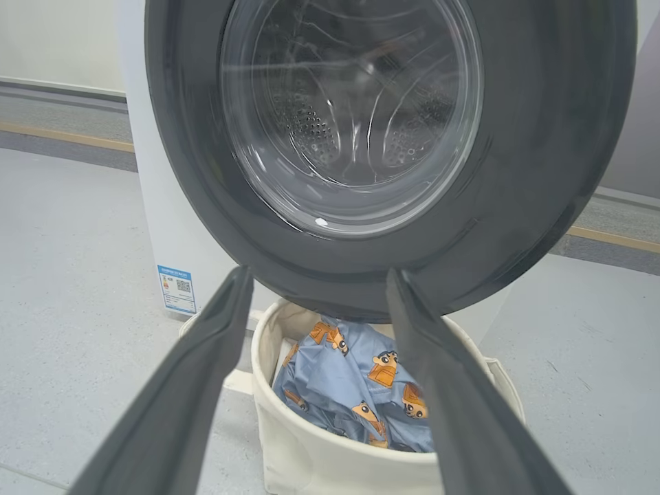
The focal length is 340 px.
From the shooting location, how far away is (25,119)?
4.171ft

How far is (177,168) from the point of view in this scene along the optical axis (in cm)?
47.4

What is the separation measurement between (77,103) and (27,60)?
0.258m

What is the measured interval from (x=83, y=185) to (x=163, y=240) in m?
0.871

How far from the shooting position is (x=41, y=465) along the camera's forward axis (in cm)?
47.2

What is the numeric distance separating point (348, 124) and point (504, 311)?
69.3cm

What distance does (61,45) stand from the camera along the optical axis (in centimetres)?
125.8

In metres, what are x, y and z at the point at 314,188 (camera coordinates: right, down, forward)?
(-0.022, -0.088, 0.505)

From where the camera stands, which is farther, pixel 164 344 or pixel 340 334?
pixel 164 344

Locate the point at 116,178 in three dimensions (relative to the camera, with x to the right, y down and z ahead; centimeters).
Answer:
(-81.2, -26.2, 127.6)

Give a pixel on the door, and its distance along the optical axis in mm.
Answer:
(353,116), 454 mm

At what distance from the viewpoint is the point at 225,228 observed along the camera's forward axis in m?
0.502

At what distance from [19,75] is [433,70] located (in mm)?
1846

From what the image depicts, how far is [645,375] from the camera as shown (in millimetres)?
757

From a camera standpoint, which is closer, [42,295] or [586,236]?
[42,295]

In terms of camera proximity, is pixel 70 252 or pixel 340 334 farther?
pixel 70 252

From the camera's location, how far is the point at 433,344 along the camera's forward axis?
7.2 cm

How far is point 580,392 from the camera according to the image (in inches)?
27.47
